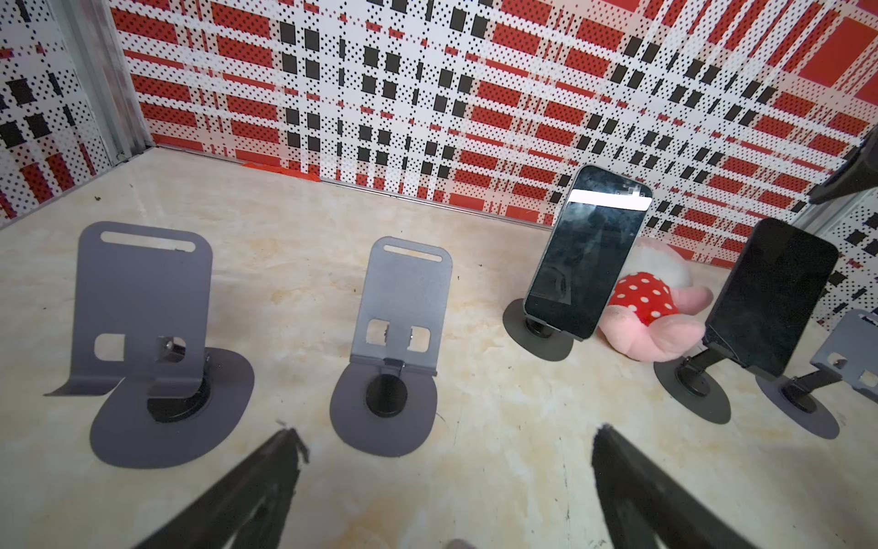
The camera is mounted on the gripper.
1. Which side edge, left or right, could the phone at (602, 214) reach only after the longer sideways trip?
left
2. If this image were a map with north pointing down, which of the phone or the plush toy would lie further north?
the plush toy
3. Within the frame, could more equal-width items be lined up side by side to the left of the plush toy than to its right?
yes
